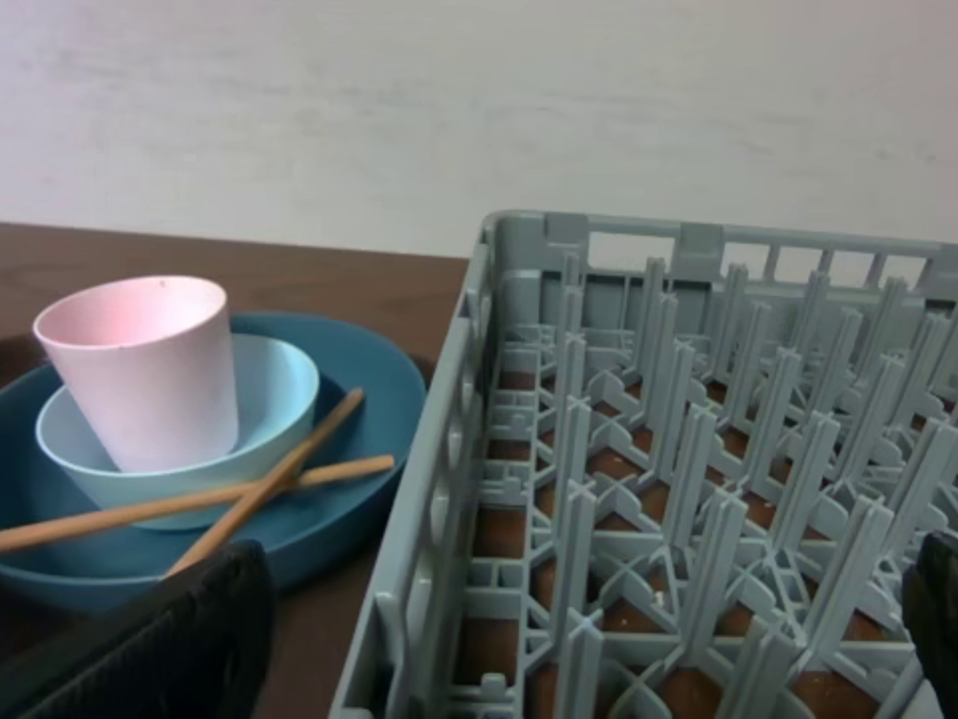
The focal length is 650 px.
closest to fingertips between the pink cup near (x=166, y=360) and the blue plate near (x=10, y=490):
the pink cup
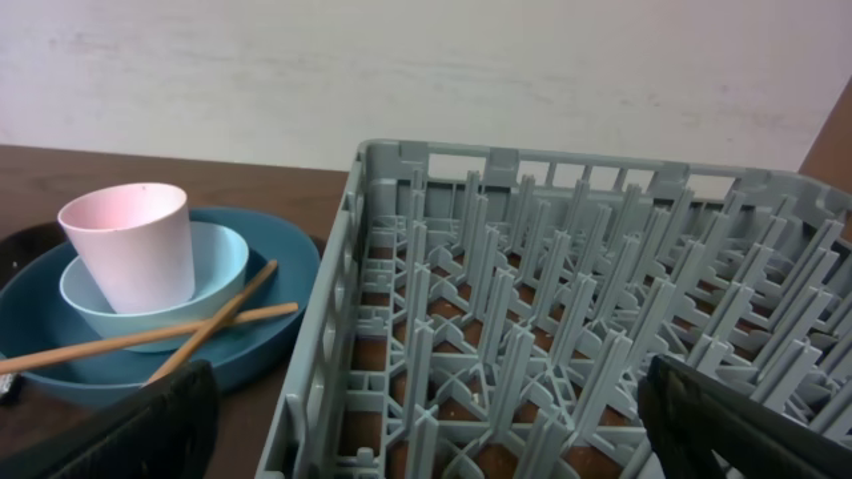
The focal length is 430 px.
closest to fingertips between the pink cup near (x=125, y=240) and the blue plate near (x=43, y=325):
the pink cup
